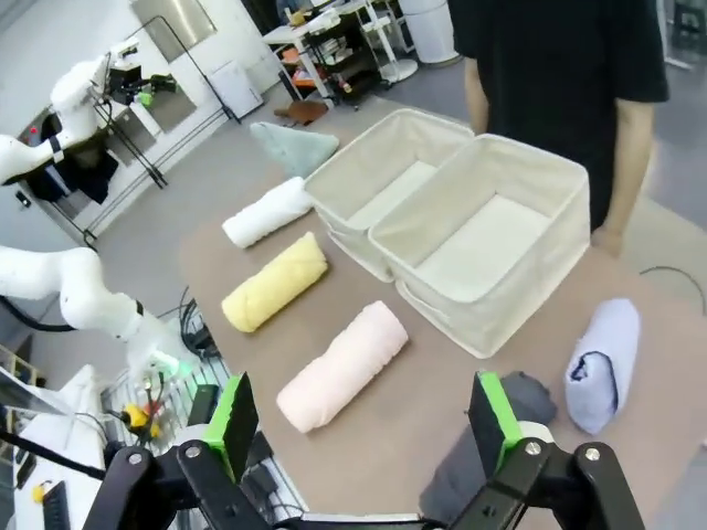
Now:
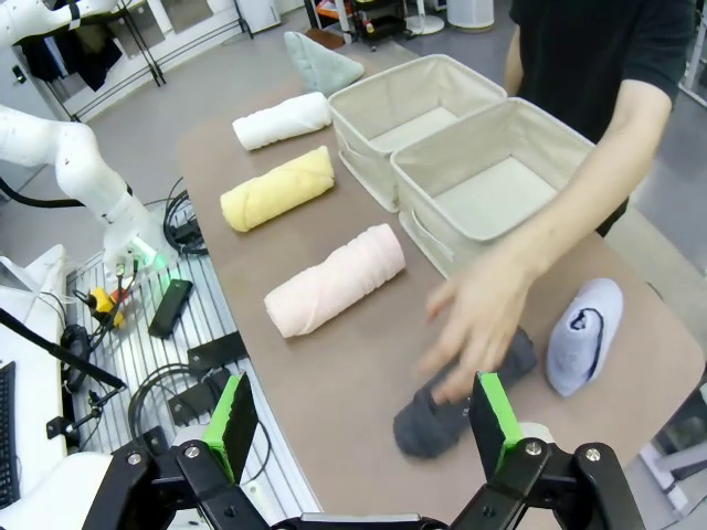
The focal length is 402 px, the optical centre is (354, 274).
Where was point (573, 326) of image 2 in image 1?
[577, 374]
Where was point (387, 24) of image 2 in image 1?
[363, 80]
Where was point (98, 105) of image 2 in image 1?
[107, 216]
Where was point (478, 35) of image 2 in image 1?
[454, 66]
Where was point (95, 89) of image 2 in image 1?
[100, 202]
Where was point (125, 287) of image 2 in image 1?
[155, 399]
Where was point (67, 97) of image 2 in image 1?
[76, 213]
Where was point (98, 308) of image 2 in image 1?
[133, 423]
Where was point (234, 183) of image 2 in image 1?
[232, 287]
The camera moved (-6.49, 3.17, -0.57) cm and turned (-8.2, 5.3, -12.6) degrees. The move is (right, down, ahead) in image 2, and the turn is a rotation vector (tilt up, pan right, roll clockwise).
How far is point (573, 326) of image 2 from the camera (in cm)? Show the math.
Same point in image 1: (577, 374)
Lens distortion: too large to triangulate
Depth ≈ 34.9 cm
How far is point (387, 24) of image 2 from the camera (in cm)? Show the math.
Same point in image 1: (363, 80)
Lens distortion: too large to triangulate
Depth ≈ 278.8 cm
